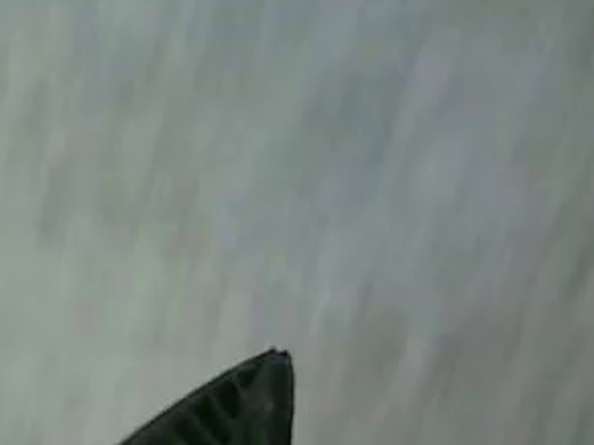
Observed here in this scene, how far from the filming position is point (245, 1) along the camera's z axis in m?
0.222

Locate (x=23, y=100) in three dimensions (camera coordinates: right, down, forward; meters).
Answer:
(-0.063, -0.028, 0.220)

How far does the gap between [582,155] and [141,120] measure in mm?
106

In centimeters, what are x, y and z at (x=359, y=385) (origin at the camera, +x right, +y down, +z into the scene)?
(1.5, 4.0, 22.6)

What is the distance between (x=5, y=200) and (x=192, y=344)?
0.055 m

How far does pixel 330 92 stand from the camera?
0.720 ft

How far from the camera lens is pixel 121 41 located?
0.219 meters

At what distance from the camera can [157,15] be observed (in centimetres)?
22.0

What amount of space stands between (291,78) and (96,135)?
47mm

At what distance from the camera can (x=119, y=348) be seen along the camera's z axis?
225mm

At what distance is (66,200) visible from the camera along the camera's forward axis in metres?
0.221

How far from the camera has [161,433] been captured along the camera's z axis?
0.364ft

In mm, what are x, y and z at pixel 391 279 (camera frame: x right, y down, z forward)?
(23, 14, 222)

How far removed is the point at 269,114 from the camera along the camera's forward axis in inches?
8.61

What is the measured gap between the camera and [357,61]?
0.221m

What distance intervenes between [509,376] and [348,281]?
4.7 centimetres

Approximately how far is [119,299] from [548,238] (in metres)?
0.105

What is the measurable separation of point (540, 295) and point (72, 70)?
0.407 ft
